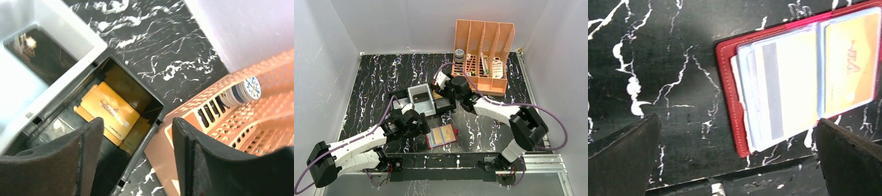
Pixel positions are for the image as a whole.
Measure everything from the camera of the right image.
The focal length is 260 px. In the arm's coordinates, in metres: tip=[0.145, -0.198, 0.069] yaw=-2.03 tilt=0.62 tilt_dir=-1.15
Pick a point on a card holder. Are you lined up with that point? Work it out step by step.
Card holder: pixel (731, 94)
Spot straight below the gripper: (706, 87)
Offset right in the image ≈ 0.017 m
Offset up in the image ≈ -0.006 m
Image right, in the arm's axes = (cos(yaw), sin(yaw)) = (cos(-2.03), sin(-2.03)) = (-0.443, -0.896)
Image up, in the arm's axes = (-sin(yaw), cos(yaw)) = (0.896, -0.443)
Move = offset right * image right + offset up * image up = 0.017 * (-0.443, -0.896) + (-0.006) * (0.896, -0.443) = (-0.013, -0.013) m
New position = tip + move = (0.145, -0.198) + (-0.013, -0.013) = (0.132, -0.211) m
Length of the move = sqrt((-0.013)^2 + (-0.013)^2) = 0.018 m
Lined up (within 0.02 m)? 0.018 < 0.02, so yes
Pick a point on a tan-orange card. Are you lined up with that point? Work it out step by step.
Tan-orange card: pixel (851, 64)
Spot straight below the gripper: (706, 87)
Offset right in the image ≈ 0.130 m
Offset up in the image ≈ 0.005 m
Image right, in the arm's axes = (cos(yaw), sin(yaw)) = (cos(-2.03), sin(-2.03)) = (-0.443, -0.896)
Image up, in the arm's axes = (-sin(yaw), cos(yaw)) = (0.896, -0.443)
Move = offset right * image right + offset up * image up = 0.130 * (-0.443, -0.896) + 0.005 * (0.896, -0.443) = (-0.053, -0.119) m
New position = tip + move = (0.145, -0.198) + (-0.053, -0.119) = (0.092, -0.317) m
Length of the move = sqrt((-0.053)^2 + (-0.119)^2) = 0.130 m
Lined up (within 0.02 m)? 0.130 >= 0.02, so no
